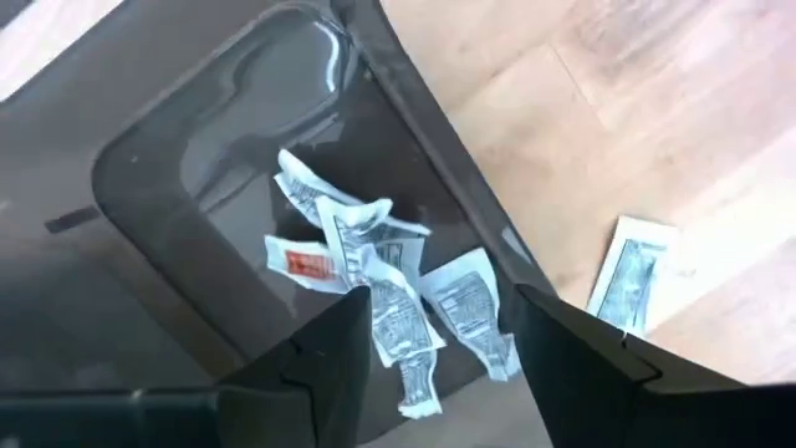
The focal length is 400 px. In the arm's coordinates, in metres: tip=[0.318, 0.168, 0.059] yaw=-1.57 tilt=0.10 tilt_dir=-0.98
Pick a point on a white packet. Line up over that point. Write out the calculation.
White packet: at (460, 285)
Where the gripper would land: (415, 236)
Offset right in the image: about 0.019 m
Offset up in the image: about -0.022 m
Image right, in the arm's axes = (cos(yaw), sin(yaw)) = (cos(-1.57), sin(-1.57)) = (0.001, -1.000)
Image up, in the arm's axes = (-sin(yaw), cos(yaw)) = (1.000, 0.001)
Move = offset right * image right + offset up * image up = 0.019 * (0.001, -1.000) + (-0.022) * (1.000, 0.001) = (-0.022, -0.019) m
New position = tip + move = (0.318, 0.168) + (-0.022, -0.019) = (0.296, 0.149) m
Length of the move = sqrt((-0.022)^2 + (-0.019)^2) = 0.029 m
Lined up already (within 0.02 m)? 0.029 >= 0.02, so no
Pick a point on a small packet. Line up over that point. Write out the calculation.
Small packet: at (418, 406)
Where the gripper would land: (415, 236)
Offset right in the image: about 0.002 m
Offset up in the image: about -0.079 m
Image right, in the arm's axes = (cos(yaw), sin(yaw)) = (cos(-1.57), sin(-1.57)) = (0.001, -1.000)
Image up, in the arm's axes = (-sin(yaw), cos(yaw)) = (1.000, 0.001)
Move = offset right * image right + offset up * image up = 0.002 * (0.001, -1.000) + (-0.079) * (1.000, 0.001) = (-0.079, -0.002) m
New position = tip + move = (0.318, 0.168) + (-0.079, -0.002) = (0.239, 0.166) m
Length of the move = sqrt((-0.079)^2 + (-0.002)^2) = 0.079 m
Lined up already (within 0.02 m)? 0.079 >= 0.02, so no
